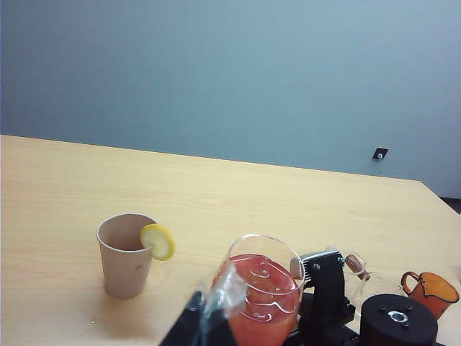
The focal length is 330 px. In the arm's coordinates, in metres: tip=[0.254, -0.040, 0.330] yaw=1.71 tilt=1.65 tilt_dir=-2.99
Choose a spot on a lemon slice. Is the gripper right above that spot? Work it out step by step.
Lemon slice: at (155, 236)
Where the gripper would land: below the image
Gap right in the image ≈ -0.062 m
Gap up in the image ≈ 0.256 m
Image right, in the arm's axes = (cos(yaw), sin(yaw)) = (cos(1.71), sin(1.71)) = (-0.139, 0.990)
Image up, in the arm's axes = (-sin(yaw), cos(yaw)) = (-0.990, -0.139)
Move = gap right · image right + gap up · image up = -0.062 · (-0.139, 0.990) + 0.256 · (-0.990, -0.139) = (-0.245, -0.097) m
New position = tip + move = (0.254, -0.040) + (-0.245, -0.097) = (0.009, -0.137) m
Length of the move = √((-0.245)² + (-0.097)²) = 0.264 m
Lined up (within 0.02 m)? 0.264 ≥ 0.02, so no
